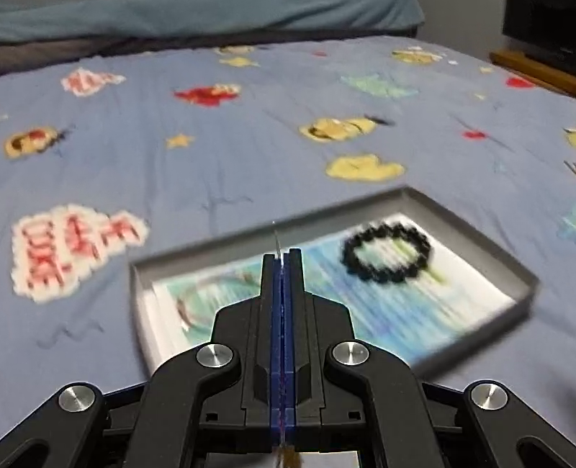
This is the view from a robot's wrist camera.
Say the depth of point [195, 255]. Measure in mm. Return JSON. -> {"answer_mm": 388}
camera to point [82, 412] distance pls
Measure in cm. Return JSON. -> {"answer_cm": 6.8}
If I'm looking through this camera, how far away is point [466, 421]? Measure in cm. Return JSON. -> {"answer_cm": 7.2}
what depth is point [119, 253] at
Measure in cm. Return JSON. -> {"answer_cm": 41.4}
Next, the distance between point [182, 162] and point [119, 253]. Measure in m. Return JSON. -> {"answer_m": 0.205}
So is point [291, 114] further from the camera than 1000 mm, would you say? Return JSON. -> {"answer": false}
